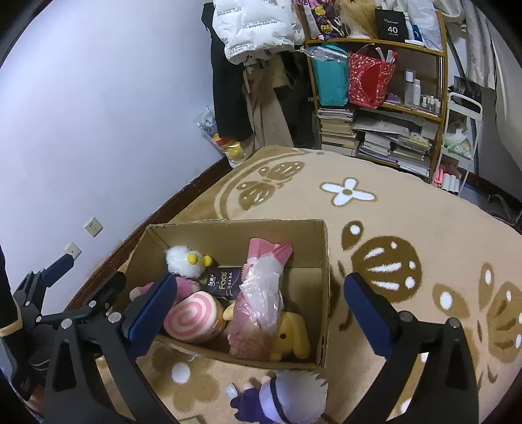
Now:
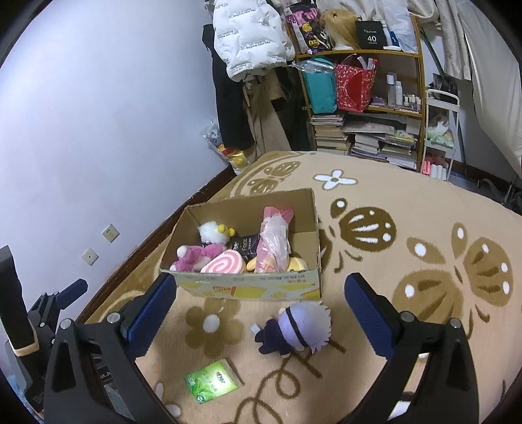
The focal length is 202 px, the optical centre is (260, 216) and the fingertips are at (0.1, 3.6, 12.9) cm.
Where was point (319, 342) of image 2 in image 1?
[308, 421]
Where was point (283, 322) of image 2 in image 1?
[265, 399]
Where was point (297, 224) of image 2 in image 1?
[296, 259]
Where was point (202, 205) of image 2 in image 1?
[168, 226]
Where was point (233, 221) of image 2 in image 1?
[210, 247]
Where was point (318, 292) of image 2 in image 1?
[316, 364]
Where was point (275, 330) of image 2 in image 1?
[255, 403]
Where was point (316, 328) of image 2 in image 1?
[306, 410]
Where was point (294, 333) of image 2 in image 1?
[277, 414]
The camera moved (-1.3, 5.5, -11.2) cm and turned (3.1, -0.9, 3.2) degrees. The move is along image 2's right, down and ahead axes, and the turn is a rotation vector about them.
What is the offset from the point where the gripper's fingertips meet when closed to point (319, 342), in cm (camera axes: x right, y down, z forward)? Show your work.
In image 1: (308, 421)
Lens distortion: too large to triangulate
Depth by eye ≈ 22.5 cm
Right of the camera ≈ 8.0 cm
Down from the camera ≈ 17.1 cm
From the fingertips = (right, down, depth) − fingertips = (8.0, 17.1, 22.5) − (0.1, 3.6, 12.9) = (7.9, 13.5, 9.6) cm
Between the fingers? no
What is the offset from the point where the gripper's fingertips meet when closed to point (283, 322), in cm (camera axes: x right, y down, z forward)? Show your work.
In image 1: (265, 399)
Lens distortion: too large to triangulate
Depth by eye ≈ 24.1 cm
Right of the camera ≈ 3.1 cm
Down from the camera ≈ 14.2 cm
From the fingertips = (right, down, depth) − fingertips = (3.1, 14.2, 24.1) − (0.1, 3.6, 12.9) = (3.0, 10.6, 11.2) cm
Between the fingers? no
